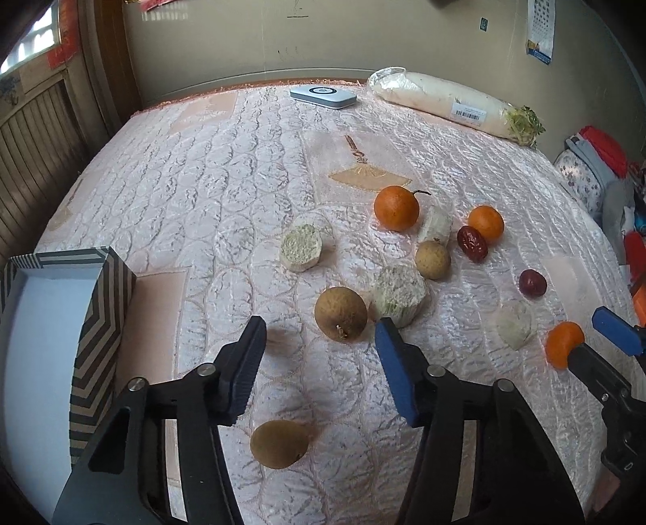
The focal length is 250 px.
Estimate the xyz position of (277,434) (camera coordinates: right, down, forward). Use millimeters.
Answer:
(-18, 72, 86)

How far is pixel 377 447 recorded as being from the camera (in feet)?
0.318

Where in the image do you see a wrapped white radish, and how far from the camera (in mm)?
[444, 103], 289 mm

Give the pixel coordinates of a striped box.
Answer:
[101,323]

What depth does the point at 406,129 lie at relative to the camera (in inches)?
11.15

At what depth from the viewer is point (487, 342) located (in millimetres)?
127

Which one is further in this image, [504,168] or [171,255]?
[504,168]

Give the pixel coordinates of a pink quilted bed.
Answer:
(202, 182)

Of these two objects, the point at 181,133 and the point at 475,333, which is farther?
the point at 181,133

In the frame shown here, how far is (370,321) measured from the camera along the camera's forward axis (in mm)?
137

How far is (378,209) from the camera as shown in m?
0.166

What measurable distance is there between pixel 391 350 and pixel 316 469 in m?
0.071

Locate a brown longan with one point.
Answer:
[341, 313]

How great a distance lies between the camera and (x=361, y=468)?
0.090 metres

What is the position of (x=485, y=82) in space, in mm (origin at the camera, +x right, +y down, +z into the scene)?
(562, -617, 528)

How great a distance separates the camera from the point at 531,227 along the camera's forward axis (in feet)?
0.626

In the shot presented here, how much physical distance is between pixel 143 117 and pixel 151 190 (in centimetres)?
31.8

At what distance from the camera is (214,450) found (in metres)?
0.044

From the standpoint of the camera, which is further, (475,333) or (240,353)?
(475,333)

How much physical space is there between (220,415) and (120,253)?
173 millimetres

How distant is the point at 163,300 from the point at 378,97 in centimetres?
42.4
